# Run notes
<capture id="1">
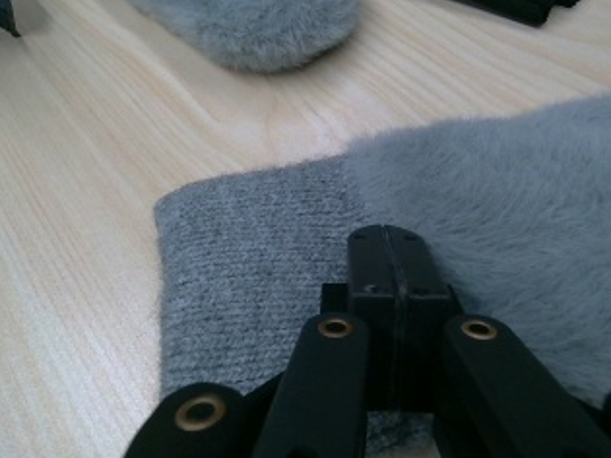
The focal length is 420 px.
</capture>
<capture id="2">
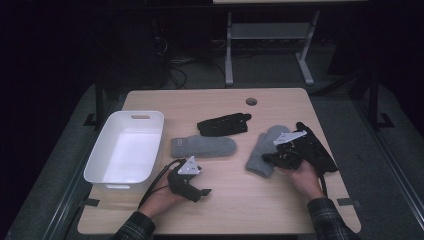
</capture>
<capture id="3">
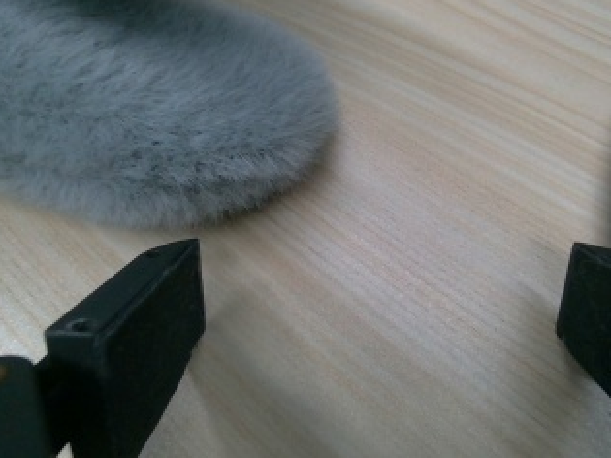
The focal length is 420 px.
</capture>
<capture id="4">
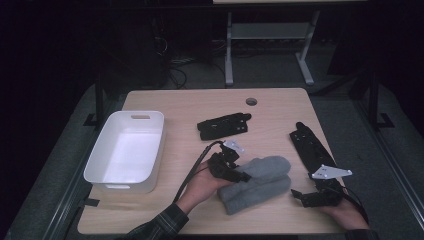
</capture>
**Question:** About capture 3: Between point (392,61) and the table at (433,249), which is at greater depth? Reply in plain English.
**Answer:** That's point (392,61).

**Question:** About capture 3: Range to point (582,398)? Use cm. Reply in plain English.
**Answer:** Maybe 9 cm.

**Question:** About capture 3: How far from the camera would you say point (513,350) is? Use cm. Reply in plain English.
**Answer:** I'd estimate 10 cm.

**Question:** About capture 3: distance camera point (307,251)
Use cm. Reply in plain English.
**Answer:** Around 11 cm.

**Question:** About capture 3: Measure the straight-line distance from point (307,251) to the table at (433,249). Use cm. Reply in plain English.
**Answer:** roughly 3 cm

